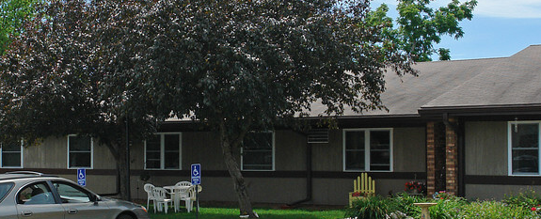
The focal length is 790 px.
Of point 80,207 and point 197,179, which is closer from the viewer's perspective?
point 80,207

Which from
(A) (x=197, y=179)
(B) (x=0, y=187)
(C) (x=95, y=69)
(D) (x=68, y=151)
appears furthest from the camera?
(D) (x=68, y=151)

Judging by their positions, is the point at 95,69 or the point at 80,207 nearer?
the point at 80,207

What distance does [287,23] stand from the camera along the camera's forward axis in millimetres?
16392

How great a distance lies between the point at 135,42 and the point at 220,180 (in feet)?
29.3

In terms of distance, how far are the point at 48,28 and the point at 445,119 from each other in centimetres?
1122

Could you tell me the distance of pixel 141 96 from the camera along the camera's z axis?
55.4 ft

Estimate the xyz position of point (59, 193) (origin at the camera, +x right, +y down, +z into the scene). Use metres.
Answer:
(-3.65, 1.45, 13.58)

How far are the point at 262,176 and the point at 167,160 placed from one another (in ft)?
12.4

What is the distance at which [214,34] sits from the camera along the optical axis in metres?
16.0

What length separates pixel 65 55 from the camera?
20.4 m

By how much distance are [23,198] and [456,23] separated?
3733cm

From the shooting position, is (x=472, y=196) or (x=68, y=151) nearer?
(x=472, y=196)

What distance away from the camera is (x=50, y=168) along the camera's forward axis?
92.7ft

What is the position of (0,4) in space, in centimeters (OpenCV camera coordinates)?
(-2024, -790, 5914)

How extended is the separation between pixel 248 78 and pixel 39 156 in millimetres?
15463

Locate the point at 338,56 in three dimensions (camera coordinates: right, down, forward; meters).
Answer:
(1.43, -1.12, 17.00)

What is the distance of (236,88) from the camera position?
15626 millimetres

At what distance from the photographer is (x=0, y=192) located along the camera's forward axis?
41.0 ft

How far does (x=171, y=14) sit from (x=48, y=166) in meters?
14.0

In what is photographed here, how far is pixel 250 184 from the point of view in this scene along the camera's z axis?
24.1m

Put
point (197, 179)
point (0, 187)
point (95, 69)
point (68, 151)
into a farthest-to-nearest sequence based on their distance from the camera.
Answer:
point (68, 151), point (95, 69), point (197, 179), point (0, 187)

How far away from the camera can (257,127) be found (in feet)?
68.2
